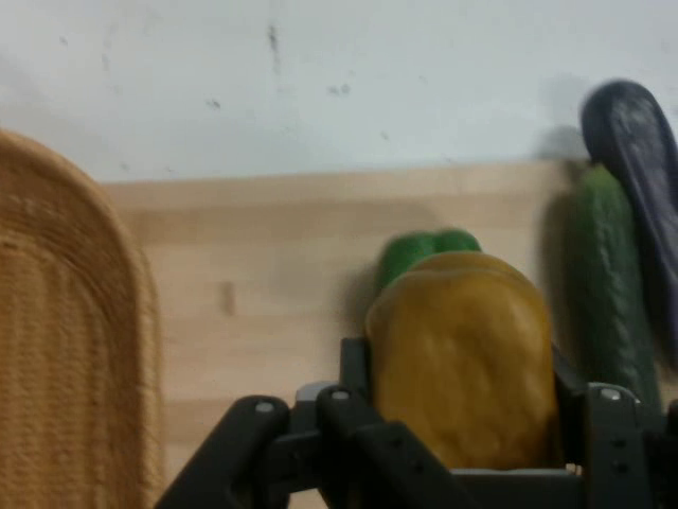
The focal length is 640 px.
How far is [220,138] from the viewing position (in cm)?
41.4

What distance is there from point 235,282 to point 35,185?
124mm

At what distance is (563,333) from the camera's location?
37.4 cm

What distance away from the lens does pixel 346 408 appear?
0.128 meters

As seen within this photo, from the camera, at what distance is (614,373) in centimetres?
33.7

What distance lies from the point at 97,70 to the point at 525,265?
0.303 metres

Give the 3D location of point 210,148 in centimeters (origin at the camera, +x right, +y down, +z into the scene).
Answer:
(-8.3, -6.7, 41.2)

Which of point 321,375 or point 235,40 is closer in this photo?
point 321,375

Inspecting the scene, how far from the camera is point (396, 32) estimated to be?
1.426 feet

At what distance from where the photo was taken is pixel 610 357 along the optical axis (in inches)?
13.38

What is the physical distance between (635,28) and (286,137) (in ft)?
0.809

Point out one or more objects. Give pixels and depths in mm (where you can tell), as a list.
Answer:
- green bell pepper (422, 252)
- orange-yellow bell pepper (462, 361): 150 mm

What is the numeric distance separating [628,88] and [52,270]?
0.353m

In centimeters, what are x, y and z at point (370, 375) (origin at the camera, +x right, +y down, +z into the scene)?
(0.8, 3.0, 15.8)

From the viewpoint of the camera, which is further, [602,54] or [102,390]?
[602,54]

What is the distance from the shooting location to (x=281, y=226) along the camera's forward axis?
0.394 metres

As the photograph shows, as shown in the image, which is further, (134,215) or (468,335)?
(134,215)

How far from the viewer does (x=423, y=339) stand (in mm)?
152
